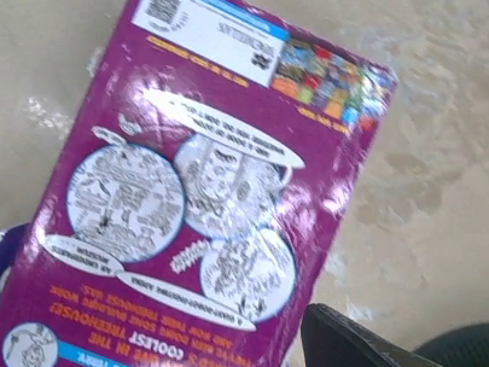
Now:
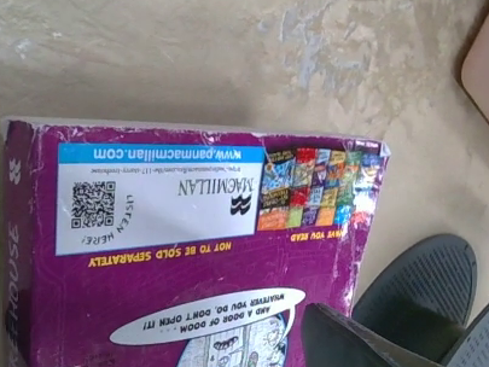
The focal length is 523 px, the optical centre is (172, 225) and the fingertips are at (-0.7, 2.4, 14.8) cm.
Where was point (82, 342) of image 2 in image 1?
[127, 82]
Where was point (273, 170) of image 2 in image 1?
[292, 51]
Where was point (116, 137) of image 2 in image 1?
out of view
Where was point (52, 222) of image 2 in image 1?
[136, 4]
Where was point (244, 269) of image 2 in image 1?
[252, 108]
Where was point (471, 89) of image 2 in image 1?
out of view
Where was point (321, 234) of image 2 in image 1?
[327, 122]
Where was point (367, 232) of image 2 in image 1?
[372, 141]
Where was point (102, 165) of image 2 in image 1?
out of view
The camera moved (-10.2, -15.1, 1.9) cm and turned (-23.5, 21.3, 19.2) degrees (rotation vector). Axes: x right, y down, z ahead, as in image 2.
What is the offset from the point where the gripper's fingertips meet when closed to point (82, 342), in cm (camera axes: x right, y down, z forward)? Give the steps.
Match in image 1: (127, 82)
Lens distortion: small
Without the rotation = (127, 82) rotated by (23.5, -21.3, -19.2) degrees = (-237, -163)
Shift in y = -163 - 342 = -505 px
Pixels from centre = -163 - 225 = -388 px
Depth = (focal length × move down - pixels from centre × move ahead) / shift = (523 × (-15.1) - (-388) × 1.9) / (-505) = (-7897.3 - (-737.2)) / (-505) = -7160.1 / (-505) = 14.2 cm
Right of the camera = (x - centre x) × depth / focal length = (82 - 172) × 14.2 / 523 = -2.4 cm
Down from the camera = (y - centre y) × depth / focal length = (342 - 225) × 14.2 / 523 = 3.2 cm
From the fingertips = (right, down, depth) - fingertips = (-2.4, 3.2, 14.2) - (-0.7, 2.4, 14.8) = (-1.7, 0.8, -0.6) cm
Between the fingers? yes
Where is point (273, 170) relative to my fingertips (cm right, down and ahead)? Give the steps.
Match in image 1: (292, 51)
Lens distortion: small
Without the rotation = (292, 51) rotated by (23.5, -21.3, -19.2) degrees = (-25, -250)
Shift in y = -250 - 170 = -420 px
Pixels from centre = -250 - 225 = -475 px
Depth = (focal length × move down - pixels from centre × move ahead) / shift = (523 × (-15.1) - (-475) × 1.9) / (-420) = (-7897.3 - (-902.5)) / (-420) = -6994.8 / (-420) = 16.7 cm
Right of the camera = (x - centre x) × depth / focal length = (273 - 172) × 16.7 / 523 = 3.2 cm
Down from the camera = (y - centre y) × depth / focal length = (170 - 225) × 16.7 / 523 = -1.8 cm
From the fingertips = (right, down, depth) - fingertips = (3.2, -1.8, 16.7) - (-0.7, 2.4, 14.8) = (3.9, -4.2, 1.9) cm
Between the fingers? no
